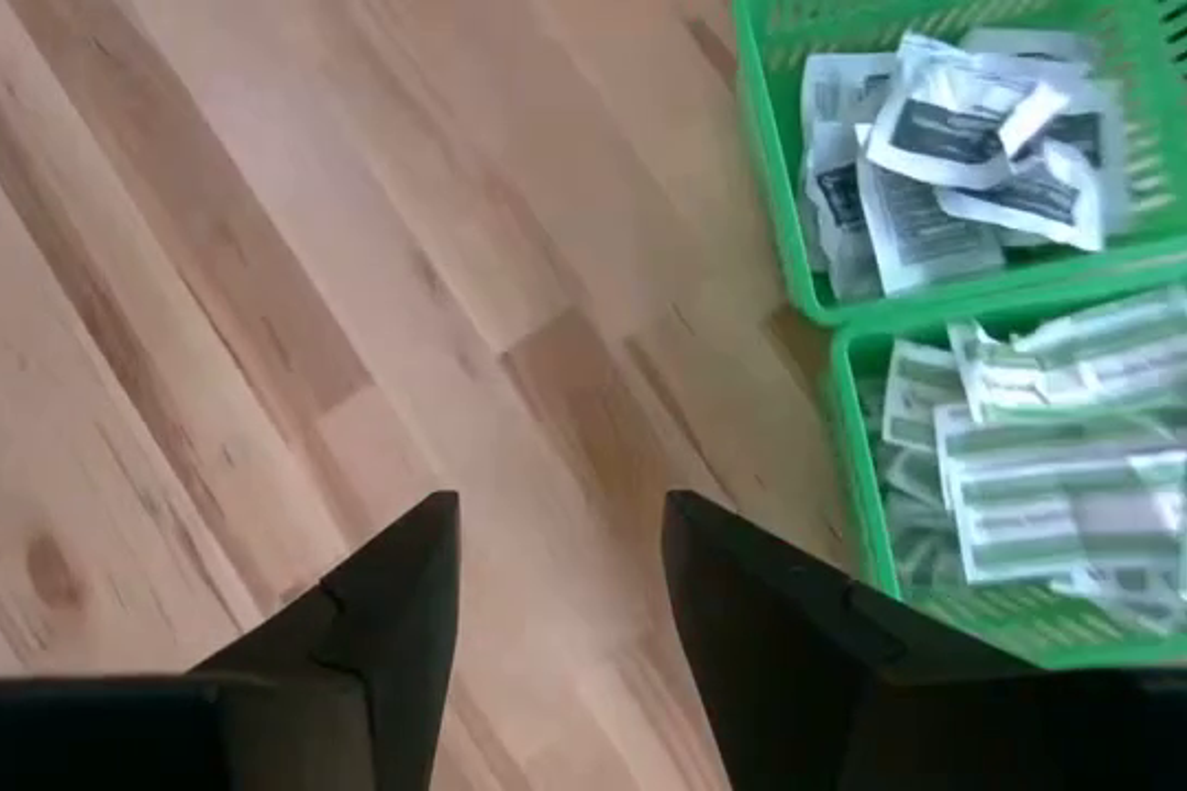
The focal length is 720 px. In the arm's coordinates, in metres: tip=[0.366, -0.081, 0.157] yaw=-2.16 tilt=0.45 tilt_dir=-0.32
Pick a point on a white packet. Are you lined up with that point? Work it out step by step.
White packet: at (1045, 205)
Where the gripper would land: (586, 475)
Error right in the image ≈ 0.147 m
Error up in the image ≈ 0.088 m
Image right, in the arm's axes = (cos(yaw), sin(yaw)) = (cos(-2.16), sin(-2.16)) = (-0.556, -0.831)
Image up, in the arm's axes = (-sin(yaw), cos(yaw)) = (0.831, -0.556)
Move = error right × image right + error up × image up = 0.147 × (-0.556, -0.831) + 0.088 × (0.831, -0.556) = (-0.009, -0.171) m
New position = tip + move = (0.366, -0.081) + (-0.009, -0.171) = (0.357, -0.252) m
Distance to move = √((-0.009)² + (-0.171)²) = 0.171 m
Lined up (within 0.02 m)? 0.171 ≥ 0.02, so no
